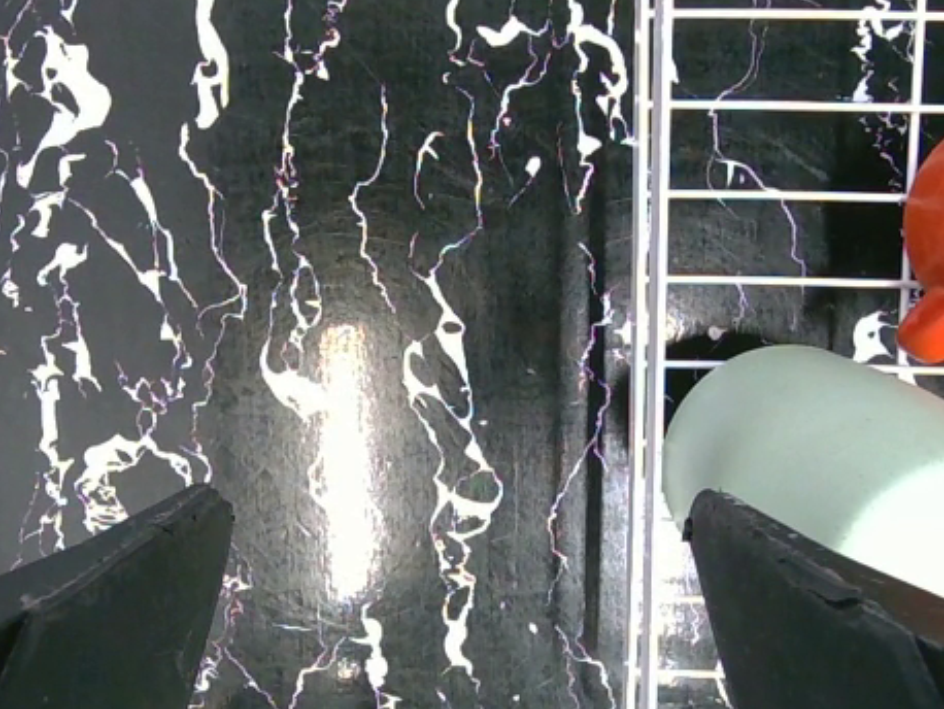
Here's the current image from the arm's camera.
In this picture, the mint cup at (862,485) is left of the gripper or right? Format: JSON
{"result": "right"}
